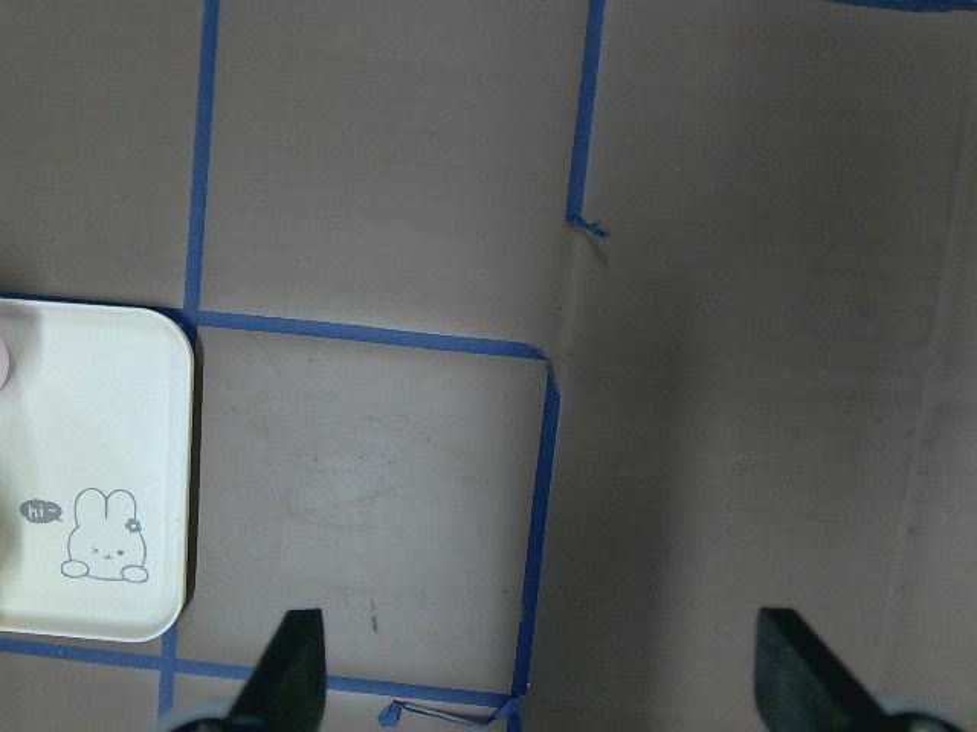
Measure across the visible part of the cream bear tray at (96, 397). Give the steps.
True span ≈ 22.7 cm
Edges: (96, 307), (96, 638)
Apparent span = 638 − 307 = 331 px
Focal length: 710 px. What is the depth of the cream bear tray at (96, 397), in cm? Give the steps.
Distance = focal length × true span ÷ apparent span = 710 × 22.7 ÷ 331 = 48.7 cm
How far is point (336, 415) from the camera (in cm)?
46.5
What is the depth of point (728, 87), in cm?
44.2
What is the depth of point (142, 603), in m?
0.479
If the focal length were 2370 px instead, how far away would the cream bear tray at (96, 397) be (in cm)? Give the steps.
Distance = focal length × true span ÷ apparent span = 2370 × 22.7 ÷ 331 = 162.5 cm
